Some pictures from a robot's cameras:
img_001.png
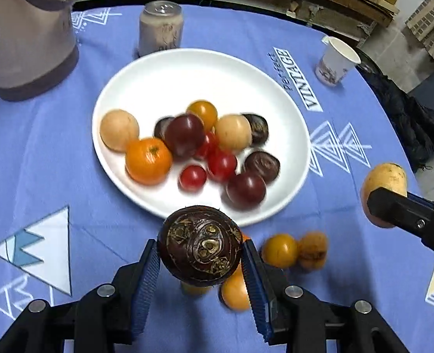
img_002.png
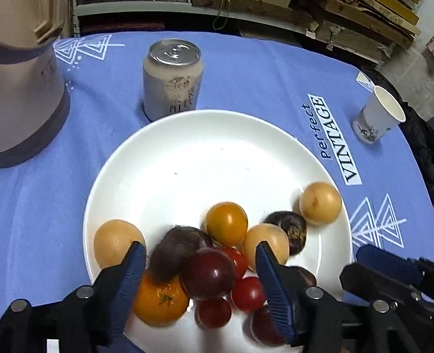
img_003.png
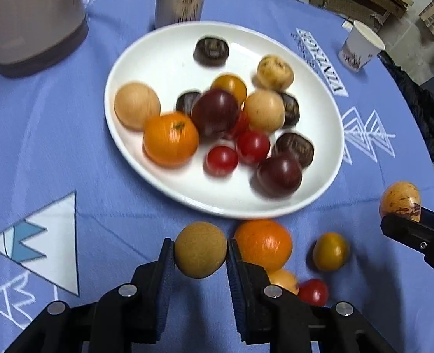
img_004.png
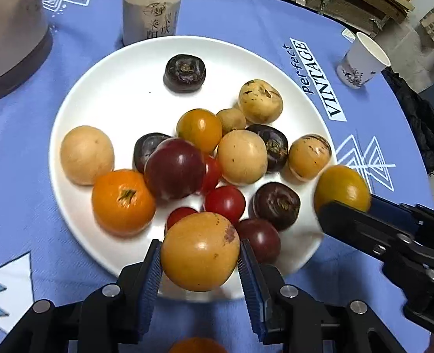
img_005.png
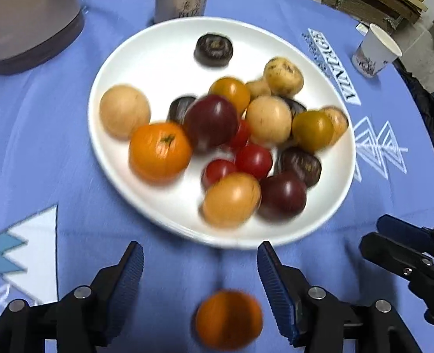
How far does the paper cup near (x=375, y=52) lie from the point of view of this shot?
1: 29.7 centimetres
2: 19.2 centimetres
1
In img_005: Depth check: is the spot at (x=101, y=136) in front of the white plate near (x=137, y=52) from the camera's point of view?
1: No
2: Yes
2
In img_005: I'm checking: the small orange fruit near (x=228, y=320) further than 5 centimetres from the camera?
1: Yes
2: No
1
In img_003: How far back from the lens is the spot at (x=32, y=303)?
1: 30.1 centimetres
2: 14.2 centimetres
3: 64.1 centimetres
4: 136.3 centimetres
2
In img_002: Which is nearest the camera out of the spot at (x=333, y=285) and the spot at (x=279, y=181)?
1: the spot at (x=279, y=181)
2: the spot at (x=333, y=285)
2
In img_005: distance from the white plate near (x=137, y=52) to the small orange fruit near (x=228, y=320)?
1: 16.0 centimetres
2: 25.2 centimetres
2
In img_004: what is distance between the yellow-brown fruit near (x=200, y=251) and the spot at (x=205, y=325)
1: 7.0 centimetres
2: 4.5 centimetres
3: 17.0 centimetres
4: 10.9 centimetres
4
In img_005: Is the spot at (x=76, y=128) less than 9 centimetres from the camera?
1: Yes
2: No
2
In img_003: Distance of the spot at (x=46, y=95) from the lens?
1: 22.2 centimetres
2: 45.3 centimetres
1
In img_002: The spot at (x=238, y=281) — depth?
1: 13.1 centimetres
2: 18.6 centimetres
2
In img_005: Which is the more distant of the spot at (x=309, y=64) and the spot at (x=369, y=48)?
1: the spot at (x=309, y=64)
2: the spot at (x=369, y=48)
2
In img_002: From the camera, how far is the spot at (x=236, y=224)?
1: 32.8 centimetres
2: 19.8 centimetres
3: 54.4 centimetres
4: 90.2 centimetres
2
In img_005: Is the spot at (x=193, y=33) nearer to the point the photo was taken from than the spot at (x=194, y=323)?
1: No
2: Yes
1
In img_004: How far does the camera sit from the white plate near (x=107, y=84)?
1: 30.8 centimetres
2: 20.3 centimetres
2
